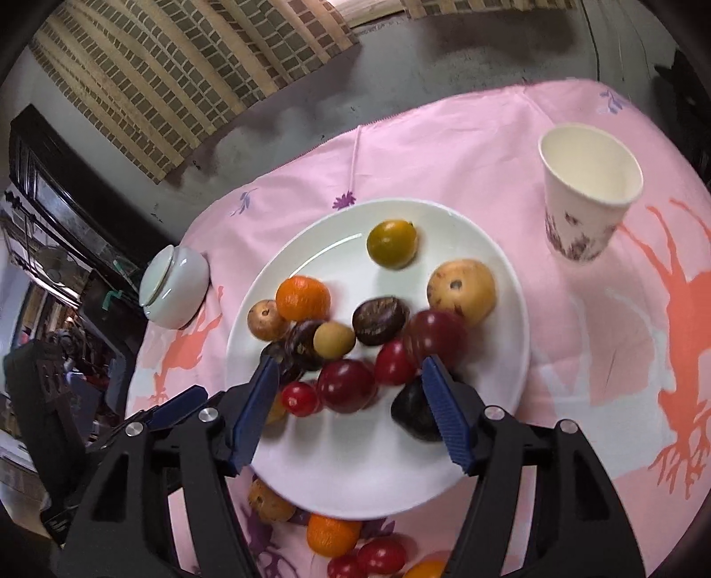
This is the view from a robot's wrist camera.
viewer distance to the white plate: 170 mm
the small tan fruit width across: 28 mm
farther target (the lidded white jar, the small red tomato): the lidded white jar
